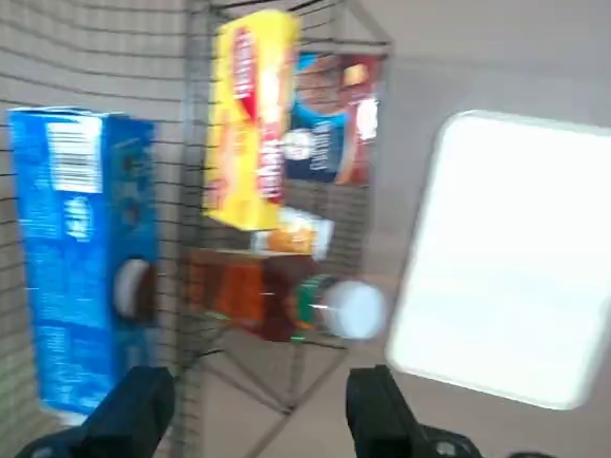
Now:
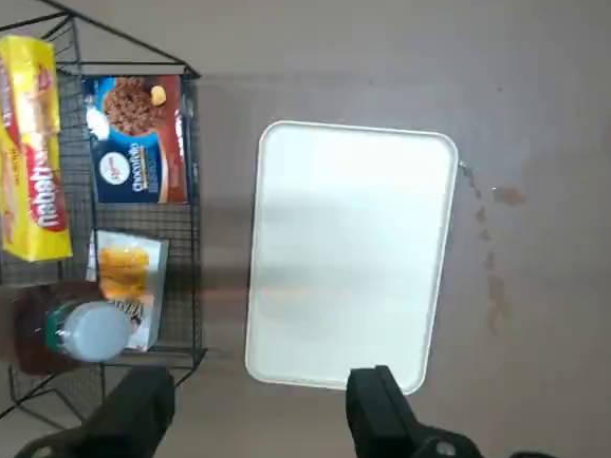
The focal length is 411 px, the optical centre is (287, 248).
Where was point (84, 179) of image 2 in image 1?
hidden
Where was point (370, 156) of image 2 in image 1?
[562, 155]
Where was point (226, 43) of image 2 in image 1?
[422, 25]
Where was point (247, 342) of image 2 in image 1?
[393, 331]
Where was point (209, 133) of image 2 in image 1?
[389, 117]
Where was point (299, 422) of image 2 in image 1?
[432, 417]
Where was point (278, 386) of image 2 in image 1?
[417, 379]
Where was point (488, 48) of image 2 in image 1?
out of view
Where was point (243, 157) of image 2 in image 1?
[421, 145]
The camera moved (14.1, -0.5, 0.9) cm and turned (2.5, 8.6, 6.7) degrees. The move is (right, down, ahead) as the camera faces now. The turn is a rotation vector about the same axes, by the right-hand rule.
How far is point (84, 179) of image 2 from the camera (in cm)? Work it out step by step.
Same point in image 1: hidden, so can't triangulate
Depth by eye ≈ 58.0 cm
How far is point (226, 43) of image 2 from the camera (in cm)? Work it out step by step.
Same point in image 1: (422, 25)
Lens distortion: small
Without the rotation = (422, 25) rotated by (-2.5, -8.6, -6.7) degrees = (330, 44)
Parallax in x = 330 − 226 = 104 px
Pixels from centre = 330 − 287 = 43 px
Depth = (focal length × move right − pixels from centre × move ahead) / parallax = (411 × 14.1 − 43 × 0.9) / 104 = (5795.1 − 38.7) / 104 = 5756.4 / 104 = 55.3 cm
